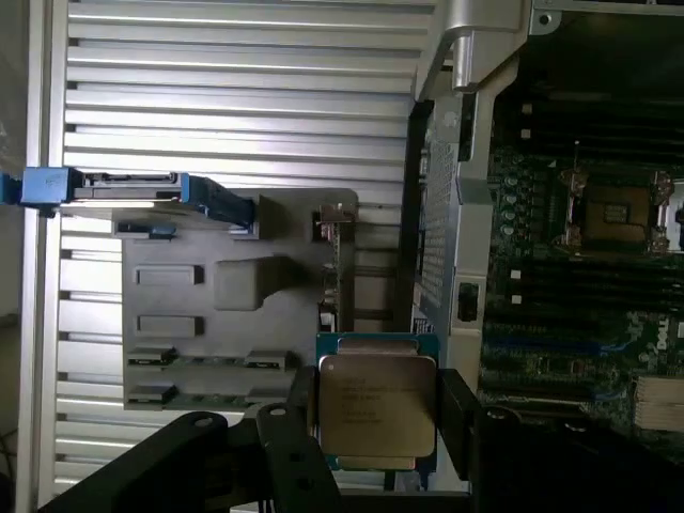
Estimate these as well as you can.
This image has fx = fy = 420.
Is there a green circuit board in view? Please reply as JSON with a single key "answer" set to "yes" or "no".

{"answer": "yes"}

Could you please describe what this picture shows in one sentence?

A black gripper holds a computer processor above a slatted metal surface, with a grey fixture on the left and an open computer chassis with a motherboard on the right.

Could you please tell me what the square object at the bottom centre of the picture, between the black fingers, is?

It is a computer processor.

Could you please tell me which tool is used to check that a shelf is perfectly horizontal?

A spirit level

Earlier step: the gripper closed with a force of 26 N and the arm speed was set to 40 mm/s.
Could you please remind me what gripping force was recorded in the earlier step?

The recorded gripping force was 26 N.

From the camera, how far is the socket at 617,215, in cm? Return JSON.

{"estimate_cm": 35.4}

